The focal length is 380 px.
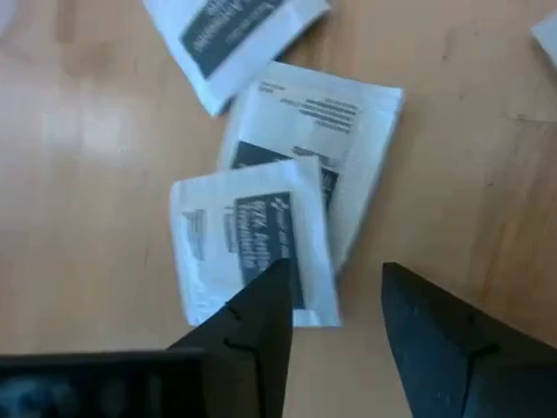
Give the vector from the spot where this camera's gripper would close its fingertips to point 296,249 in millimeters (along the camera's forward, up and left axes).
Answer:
(7, 8, 13)

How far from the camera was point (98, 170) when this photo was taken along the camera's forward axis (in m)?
0.154

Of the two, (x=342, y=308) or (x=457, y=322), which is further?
(x=342, y=308)

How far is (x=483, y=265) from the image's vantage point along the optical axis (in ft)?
0.315

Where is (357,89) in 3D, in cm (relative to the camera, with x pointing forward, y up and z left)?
(10.9, 3.5, -2.3)

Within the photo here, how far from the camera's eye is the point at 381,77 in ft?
0.352

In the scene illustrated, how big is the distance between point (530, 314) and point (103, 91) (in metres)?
0.164

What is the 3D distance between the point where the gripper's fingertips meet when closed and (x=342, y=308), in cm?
1.1

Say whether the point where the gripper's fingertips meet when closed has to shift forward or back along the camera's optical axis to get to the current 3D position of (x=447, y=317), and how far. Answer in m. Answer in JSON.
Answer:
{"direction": "back", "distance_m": 0.039}

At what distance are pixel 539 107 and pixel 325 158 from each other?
5.8 centimetres

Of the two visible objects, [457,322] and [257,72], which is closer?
[457,322]

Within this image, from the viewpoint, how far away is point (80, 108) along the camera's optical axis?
0.157 metres

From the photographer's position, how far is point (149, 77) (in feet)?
0.469

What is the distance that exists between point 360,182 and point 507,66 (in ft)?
0.161

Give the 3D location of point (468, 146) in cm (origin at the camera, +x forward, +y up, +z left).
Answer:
(9.8, 1.7, -5.1)

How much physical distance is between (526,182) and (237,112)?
3.48 inches

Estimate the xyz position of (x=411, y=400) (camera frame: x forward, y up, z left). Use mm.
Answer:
(82, -43, -30)

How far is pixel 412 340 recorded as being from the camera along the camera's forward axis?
3.16 inches

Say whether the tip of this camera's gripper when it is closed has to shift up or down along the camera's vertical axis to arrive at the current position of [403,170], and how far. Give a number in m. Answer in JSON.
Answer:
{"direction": "up", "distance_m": 0.031}

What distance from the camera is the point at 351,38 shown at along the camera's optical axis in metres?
0.111

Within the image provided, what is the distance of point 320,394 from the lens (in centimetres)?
11.5

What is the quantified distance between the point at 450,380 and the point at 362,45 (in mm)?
91

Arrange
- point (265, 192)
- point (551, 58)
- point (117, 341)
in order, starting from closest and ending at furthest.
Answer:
point (551, 58)
point (265, 192)
point (117, 341)

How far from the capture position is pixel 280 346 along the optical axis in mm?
83

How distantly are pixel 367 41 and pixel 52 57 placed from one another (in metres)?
0.133

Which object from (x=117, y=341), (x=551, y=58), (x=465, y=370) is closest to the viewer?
(x=465, y=370)
